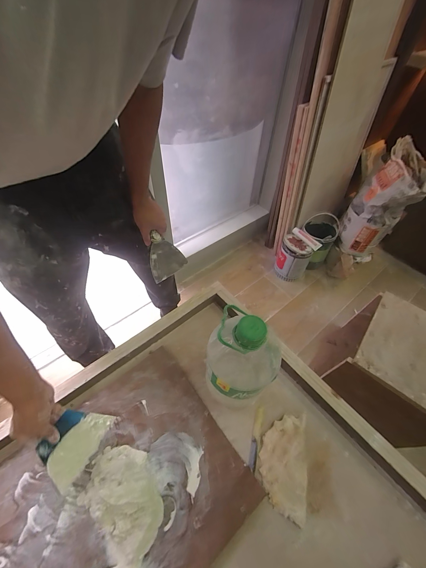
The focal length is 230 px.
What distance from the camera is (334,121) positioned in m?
0.845

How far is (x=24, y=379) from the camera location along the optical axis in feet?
1.296

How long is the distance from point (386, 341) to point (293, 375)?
32.5 cm

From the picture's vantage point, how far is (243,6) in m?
0.665

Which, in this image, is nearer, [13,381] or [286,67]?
[13,381]

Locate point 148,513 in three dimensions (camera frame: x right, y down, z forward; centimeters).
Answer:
(-12.0, 42.6, 43.0)

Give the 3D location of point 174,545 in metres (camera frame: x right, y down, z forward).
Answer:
(-0.070, 0.473, 0.419)

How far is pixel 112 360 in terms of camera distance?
1.954 feet

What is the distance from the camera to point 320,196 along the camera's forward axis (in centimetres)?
106.6

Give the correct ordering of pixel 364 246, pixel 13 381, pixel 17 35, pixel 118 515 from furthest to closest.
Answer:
pixel 364 246, pixel 118 515, pixel 13 381, pixel 17 35

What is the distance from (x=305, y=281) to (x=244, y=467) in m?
0.892

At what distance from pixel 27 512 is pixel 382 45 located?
146.1 cm

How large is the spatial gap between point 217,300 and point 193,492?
1.493 feet

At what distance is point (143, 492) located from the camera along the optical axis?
17.01 inches

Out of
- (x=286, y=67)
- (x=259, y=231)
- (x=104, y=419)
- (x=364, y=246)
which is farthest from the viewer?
(x=259, y=231)

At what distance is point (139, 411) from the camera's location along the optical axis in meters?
0.556

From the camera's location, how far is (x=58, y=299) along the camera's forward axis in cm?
54.9

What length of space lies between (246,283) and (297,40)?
91.2cm

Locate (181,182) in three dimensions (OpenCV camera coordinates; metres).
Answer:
(-0.128, -0.411, 0.935)

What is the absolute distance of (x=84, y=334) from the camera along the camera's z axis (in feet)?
2.280

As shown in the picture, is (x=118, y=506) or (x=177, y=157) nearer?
(x=118, y=506)

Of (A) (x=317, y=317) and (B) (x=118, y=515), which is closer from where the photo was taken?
(B) (x=118, y=515)

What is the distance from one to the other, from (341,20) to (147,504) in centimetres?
119.4
